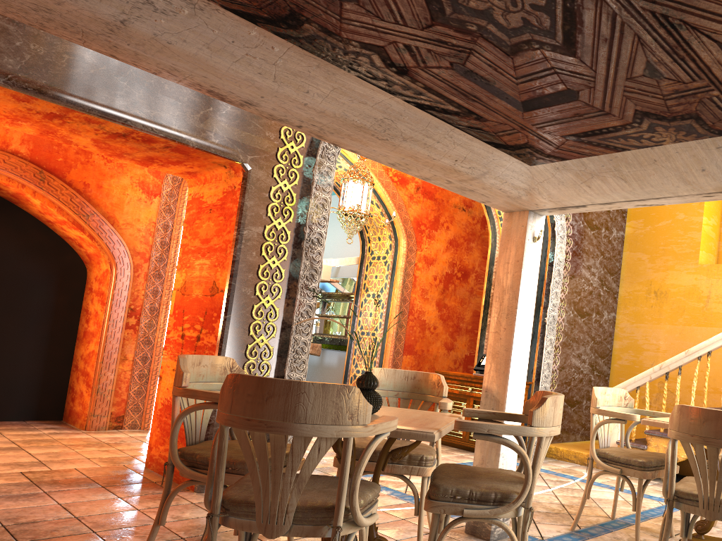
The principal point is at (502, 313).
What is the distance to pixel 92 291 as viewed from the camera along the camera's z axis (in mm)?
7399

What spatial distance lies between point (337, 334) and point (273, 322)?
23.2 ft

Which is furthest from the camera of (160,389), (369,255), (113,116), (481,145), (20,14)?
(369,255)

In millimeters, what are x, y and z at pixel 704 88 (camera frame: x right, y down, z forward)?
(822, -953, 2541)

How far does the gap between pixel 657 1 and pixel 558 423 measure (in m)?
2.07

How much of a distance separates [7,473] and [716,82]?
5.85m

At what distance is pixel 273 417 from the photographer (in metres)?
2.35

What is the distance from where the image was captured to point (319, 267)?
5.48 m

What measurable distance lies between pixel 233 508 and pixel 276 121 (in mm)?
1966

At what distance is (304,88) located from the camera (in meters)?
2.81

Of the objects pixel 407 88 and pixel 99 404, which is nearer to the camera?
pixel 407 88

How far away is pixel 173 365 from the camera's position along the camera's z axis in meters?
5.44

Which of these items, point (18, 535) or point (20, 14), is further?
point (18, 535)

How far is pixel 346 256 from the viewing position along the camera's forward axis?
489 inches

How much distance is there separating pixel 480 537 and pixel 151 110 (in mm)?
4028

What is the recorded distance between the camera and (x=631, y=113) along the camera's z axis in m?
2.86

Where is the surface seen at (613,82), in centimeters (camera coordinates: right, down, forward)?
(44, -99, 257)

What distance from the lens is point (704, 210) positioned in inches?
362

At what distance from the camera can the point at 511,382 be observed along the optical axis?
4.47 m

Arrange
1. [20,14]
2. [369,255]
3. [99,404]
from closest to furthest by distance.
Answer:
[20,14], [99,404], [369,255]

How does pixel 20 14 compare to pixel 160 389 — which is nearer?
pixel 20 14

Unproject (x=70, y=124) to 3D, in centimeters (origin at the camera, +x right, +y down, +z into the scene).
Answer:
(-322, -139, 442)

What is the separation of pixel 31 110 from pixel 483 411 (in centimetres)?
384
